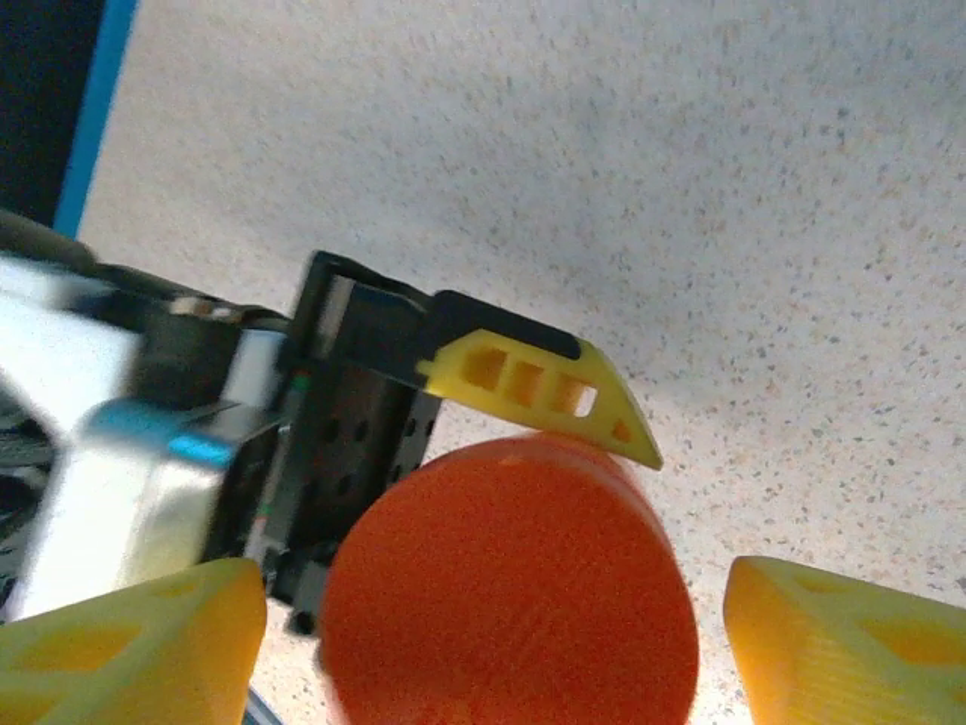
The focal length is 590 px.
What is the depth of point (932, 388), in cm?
22.7
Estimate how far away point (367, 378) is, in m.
0.162
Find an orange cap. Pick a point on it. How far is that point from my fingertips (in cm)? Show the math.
Where the fingertips would meet: at (494, 588), depth ≈ 9.3 cm
Orange cap: at (507, 589), depth ≈ 7.5 cm
Forward = object depth − fingertip depth = 7.5 − 9.3 = -1.8 cm
Right of the fingertips ≈ 0.1 cm
Down from the fingertips ≈ -0.7 cm
Total distance = √(forward² + right² + down²) = √((-1.8)² + 0.1² + (-0.7)²) = 1.9 cm
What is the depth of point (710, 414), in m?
0.269
